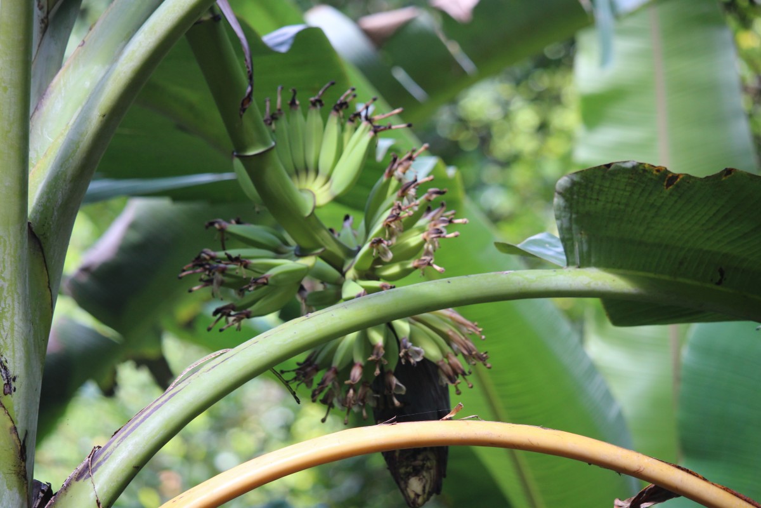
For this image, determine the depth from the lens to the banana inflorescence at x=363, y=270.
~39.8 in
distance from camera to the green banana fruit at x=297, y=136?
~42.2 in
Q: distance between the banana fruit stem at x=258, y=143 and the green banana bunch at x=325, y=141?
~5.7 in
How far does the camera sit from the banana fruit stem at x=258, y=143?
~37.1 in
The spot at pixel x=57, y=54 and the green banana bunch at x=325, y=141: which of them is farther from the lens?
the green banana bunch at x=325, y=141
